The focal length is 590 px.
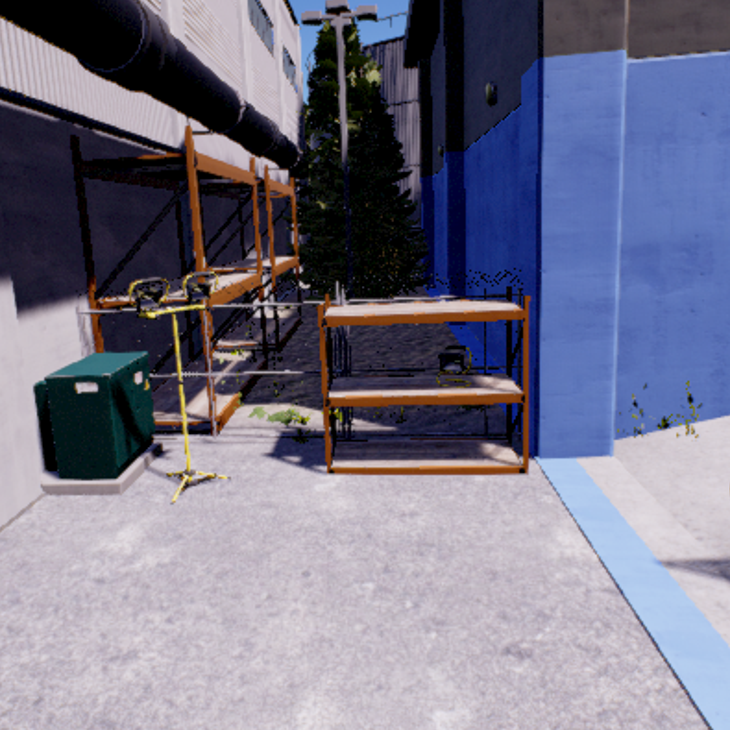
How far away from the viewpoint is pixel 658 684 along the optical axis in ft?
14.8

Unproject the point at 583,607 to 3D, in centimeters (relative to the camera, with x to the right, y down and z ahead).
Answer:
(179, 200, 531)

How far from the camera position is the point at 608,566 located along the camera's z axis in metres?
5.81

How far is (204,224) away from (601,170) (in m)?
10.8

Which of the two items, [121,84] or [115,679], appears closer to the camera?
[115,679]

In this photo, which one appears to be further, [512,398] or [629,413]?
[629,413]

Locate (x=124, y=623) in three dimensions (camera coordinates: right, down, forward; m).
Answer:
(-2.08, 2.21, 5.05)

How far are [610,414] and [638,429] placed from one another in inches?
33.0

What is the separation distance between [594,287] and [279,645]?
5588mm

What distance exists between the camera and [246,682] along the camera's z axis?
4440mm

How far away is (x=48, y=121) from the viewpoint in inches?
309

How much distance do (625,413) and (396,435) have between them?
10.4 ft

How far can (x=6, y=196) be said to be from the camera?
22.7ft

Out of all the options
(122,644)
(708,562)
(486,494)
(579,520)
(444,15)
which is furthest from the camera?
(444,15)

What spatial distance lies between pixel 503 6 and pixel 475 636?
35.7 ft

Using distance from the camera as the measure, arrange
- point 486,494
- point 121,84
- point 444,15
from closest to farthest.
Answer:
point 486,494 < point 121,84 < point 444,15

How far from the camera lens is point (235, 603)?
533cm

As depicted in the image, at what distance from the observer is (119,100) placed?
33.3ft

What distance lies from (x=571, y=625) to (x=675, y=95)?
6408mm

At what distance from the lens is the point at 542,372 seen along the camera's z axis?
7.99 metres

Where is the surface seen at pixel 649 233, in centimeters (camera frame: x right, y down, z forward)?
(366, -174, 802)

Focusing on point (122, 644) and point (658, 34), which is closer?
point (122, 644)

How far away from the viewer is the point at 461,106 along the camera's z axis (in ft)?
54.0
